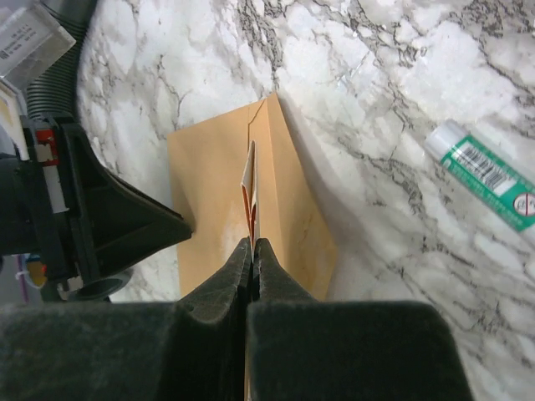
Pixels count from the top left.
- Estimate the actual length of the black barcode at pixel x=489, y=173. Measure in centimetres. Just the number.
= 2.3
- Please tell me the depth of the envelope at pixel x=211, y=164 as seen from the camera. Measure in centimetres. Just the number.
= 26.7
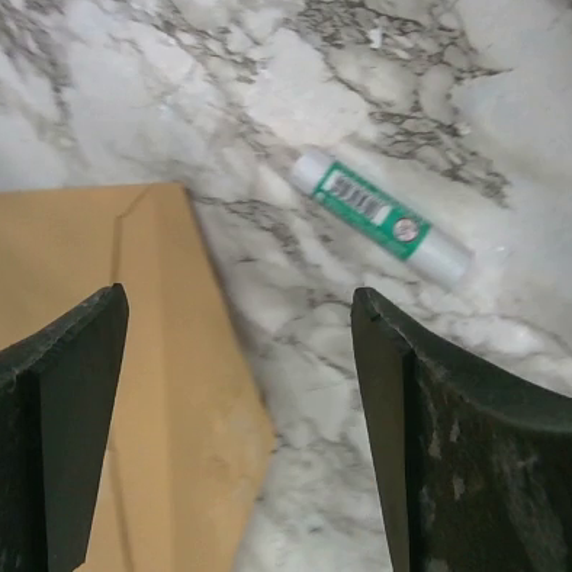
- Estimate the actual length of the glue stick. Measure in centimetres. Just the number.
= 8.1
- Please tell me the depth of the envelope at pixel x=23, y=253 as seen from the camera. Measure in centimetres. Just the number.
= 27.0
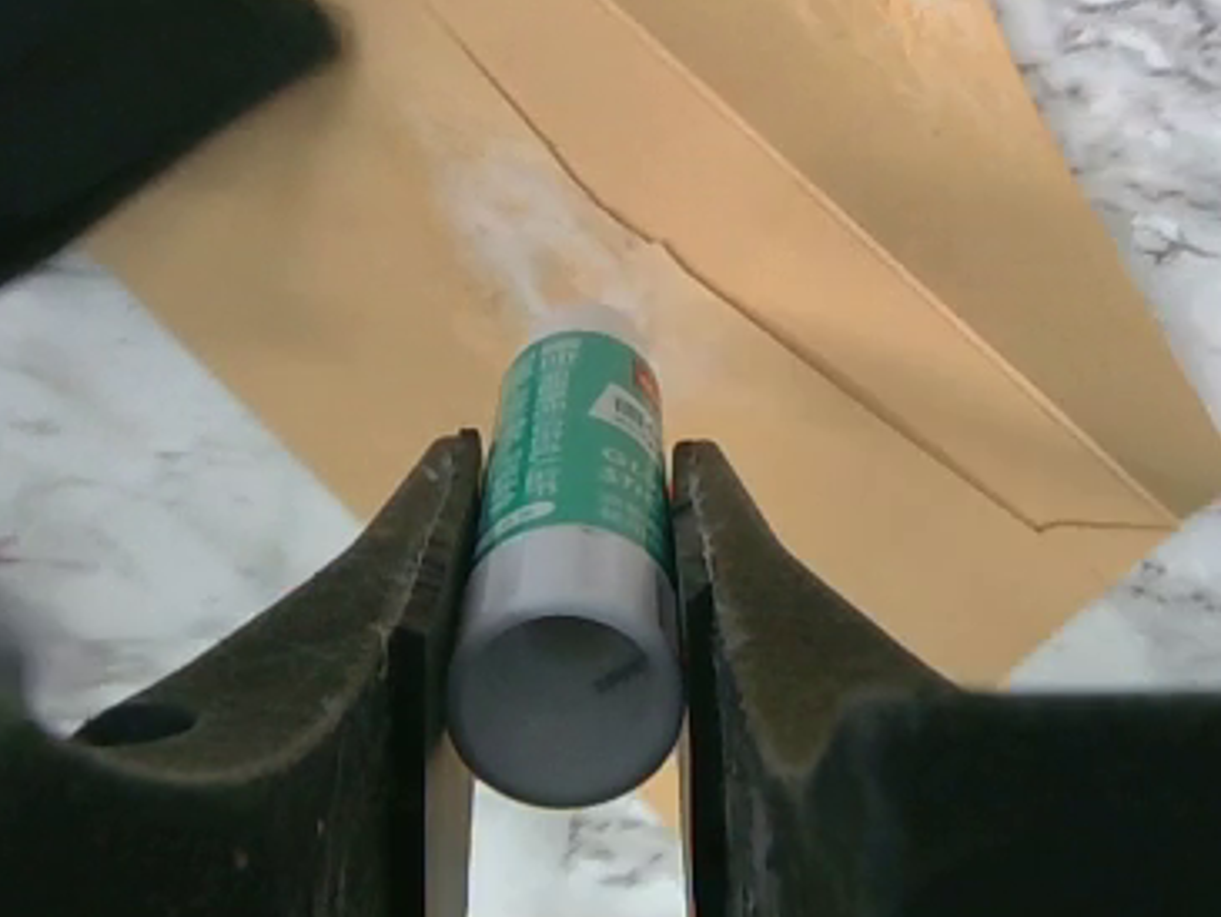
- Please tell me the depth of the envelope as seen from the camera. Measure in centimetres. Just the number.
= 22.9
